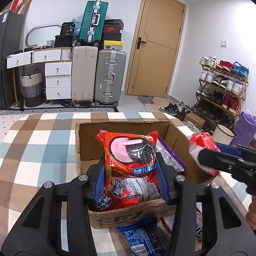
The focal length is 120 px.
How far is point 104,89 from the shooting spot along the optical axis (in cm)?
179.3

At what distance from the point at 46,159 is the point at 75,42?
1746 millimetres

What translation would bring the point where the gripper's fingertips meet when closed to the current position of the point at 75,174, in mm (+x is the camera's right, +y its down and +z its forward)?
(-132, 83, 132)

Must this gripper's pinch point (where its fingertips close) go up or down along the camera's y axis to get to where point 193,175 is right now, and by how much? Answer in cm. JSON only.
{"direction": "down", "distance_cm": 7.3}

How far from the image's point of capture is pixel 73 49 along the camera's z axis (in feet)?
4.29

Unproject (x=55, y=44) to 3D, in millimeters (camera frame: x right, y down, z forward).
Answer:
(-1060, -1187, 1201)

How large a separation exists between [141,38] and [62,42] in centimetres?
170.9

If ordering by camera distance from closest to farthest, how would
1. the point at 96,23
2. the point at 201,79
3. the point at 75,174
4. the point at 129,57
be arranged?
1. the point at 75,174
2. the point at 96,23
3. the point at 201,79
4. the point at 129,57

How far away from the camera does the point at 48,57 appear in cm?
120.9

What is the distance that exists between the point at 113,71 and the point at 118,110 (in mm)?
636

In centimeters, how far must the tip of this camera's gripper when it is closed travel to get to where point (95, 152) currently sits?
16.9

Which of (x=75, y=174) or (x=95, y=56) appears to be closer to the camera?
(x=75, y=174)

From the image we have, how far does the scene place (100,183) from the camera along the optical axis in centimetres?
8.1

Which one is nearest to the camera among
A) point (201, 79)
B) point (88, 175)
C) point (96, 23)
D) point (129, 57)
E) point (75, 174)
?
point (88, 175)

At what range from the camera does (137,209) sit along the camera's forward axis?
0.12 meters

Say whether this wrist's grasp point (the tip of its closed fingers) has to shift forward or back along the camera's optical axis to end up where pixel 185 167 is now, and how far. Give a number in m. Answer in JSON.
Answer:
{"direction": "forward", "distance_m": 0.083}

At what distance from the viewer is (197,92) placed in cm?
183.4

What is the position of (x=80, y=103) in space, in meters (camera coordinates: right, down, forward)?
(-0.784, -0.387, 1.846)

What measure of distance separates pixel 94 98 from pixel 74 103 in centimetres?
33.8

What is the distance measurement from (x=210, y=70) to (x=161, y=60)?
139.1 cm

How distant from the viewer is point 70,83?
1591mm

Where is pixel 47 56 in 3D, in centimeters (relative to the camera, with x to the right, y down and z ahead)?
(-114.8, -99.3, 119.1)

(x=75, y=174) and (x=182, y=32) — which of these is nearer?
(x=75, y=174)

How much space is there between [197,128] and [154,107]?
1018 millimetres

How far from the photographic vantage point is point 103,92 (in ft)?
5.98

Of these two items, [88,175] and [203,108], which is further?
[203,108]

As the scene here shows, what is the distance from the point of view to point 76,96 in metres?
1.75
